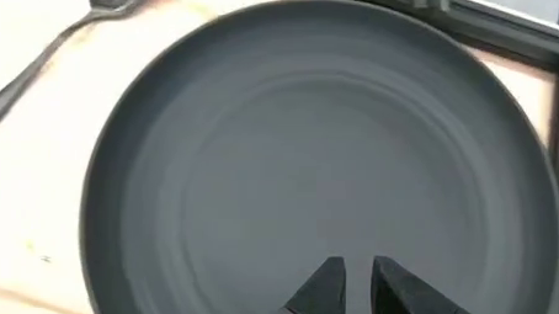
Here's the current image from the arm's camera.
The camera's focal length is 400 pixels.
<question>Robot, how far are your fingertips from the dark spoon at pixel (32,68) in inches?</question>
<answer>10.3 in</answer>
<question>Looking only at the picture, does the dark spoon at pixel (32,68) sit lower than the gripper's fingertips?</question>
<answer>no</answer>
